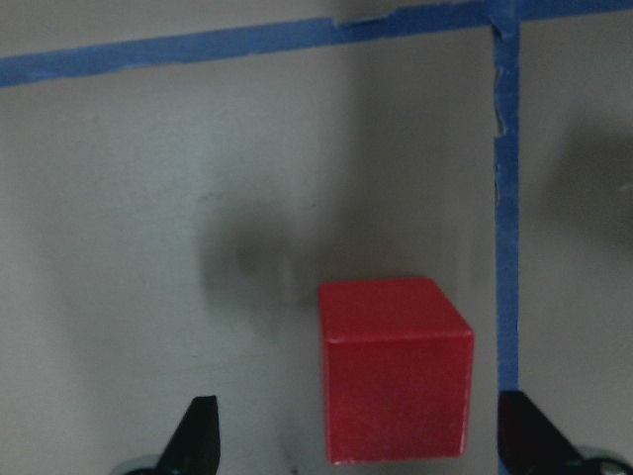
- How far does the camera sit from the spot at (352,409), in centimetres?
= 15.1
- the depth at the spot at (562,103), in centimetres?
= 17.9
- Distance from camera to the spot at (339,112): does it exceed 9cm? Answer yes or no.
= yes
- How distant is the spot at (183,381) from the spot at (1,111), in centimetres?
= 12.8
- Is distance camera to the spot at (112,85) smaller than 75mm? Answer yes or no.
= no
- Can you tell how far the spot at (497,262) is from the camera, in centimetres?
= 19.5
